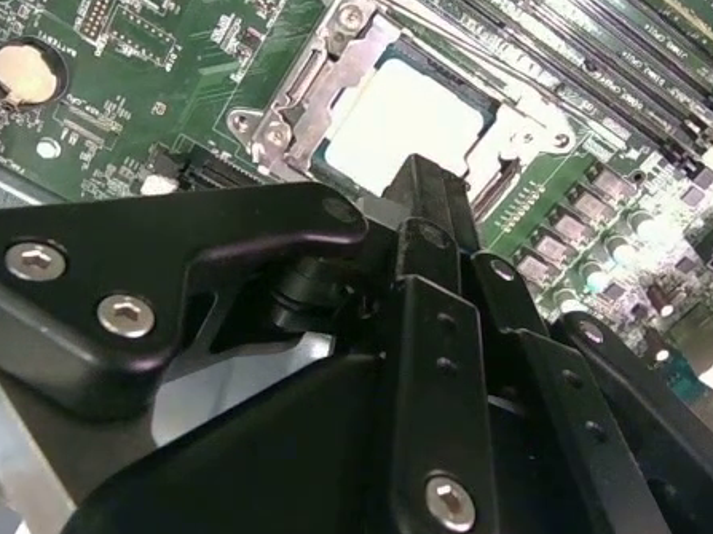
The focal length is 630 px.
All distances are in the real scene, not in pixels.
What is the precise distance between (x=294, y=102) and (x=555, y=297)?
0.414 ft

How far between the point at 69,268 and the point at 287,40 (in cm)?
14.8

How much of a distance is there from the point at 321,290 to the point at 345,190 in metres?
0.12

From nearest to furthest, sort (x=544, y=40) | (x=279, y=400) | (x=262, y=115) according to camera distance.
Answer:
(x=279, y=400)
(x=544, y=40)
(x=262, y=115)

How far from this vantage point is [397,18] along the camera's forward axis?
192 millimetres

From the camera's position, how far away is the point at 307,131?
210mm

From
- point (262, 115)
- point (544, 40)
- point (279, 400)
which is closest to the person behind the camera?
point (279, 400)

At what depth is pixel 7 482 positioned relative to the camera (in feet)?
0.24

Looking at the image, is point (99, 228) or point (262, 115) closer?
point (99, 228)

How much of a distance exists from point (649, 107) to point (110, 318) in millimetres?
192

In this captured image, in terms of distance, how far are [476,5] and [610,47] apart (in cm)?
4.6

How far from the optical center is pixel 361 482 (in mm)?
71

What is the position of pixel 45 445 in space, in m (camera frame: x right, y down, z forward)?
(-0.032, 0.018, 0.067)

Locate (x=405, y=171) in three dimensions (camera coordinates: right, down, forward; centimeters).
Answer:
(1.2, -2.3, 15.0)

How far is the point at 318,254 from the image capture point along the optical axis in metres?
0.10

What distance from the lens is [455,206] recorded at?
142 millimetres

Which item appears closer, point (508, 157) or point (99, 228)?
point (99, 228)

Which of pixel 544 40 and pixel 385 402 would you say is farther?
pixel 544 40

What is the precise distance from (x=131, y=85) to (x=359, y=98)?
7.8 cm

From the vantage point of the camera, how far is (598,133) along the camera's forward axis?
21.2 cm

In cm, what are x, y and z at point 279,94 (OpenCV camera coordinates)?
(-2.5, -5.7, 20.6)

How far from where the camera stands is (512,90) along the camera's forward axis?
203mm

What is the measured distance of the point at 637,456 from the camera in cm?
10.1
